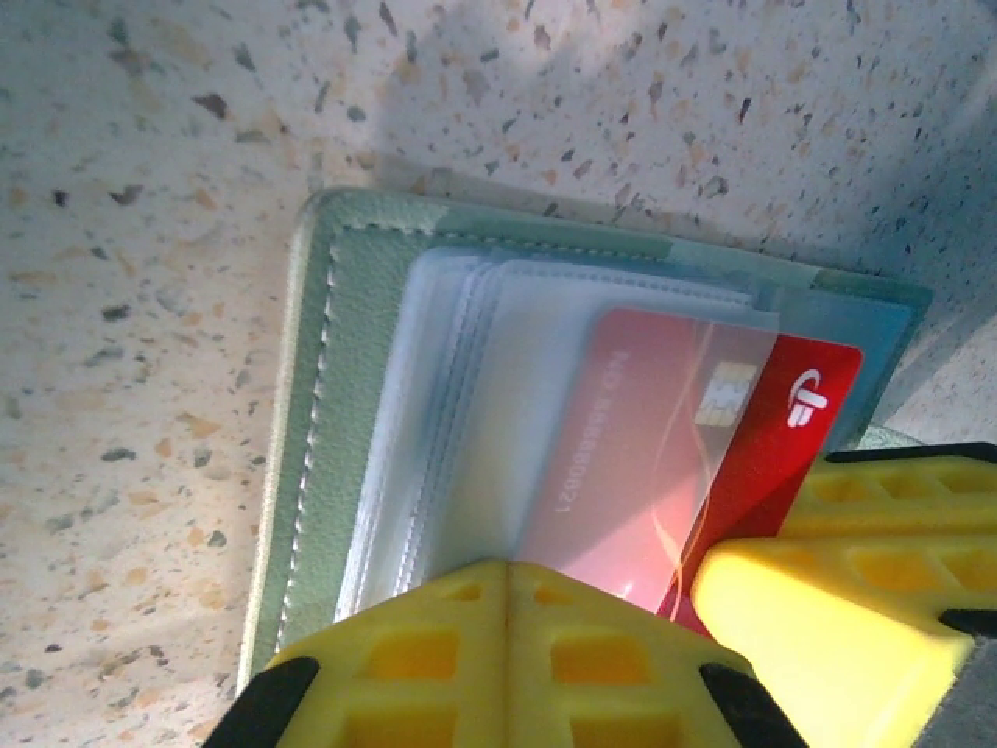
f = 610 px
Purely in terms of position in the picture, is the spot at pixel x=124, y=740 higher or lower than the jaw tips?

Lower.

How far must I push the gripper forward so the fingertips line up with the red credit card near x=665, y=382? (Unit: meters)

0.015 m.

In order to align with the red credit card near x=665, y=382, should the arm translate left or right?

Right.

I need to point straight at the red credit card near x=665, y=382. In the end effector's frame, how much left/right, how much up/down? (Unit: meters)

0.024 m to the right, 0.029 m up.

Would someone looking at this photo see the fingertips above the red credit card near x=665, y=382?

No.

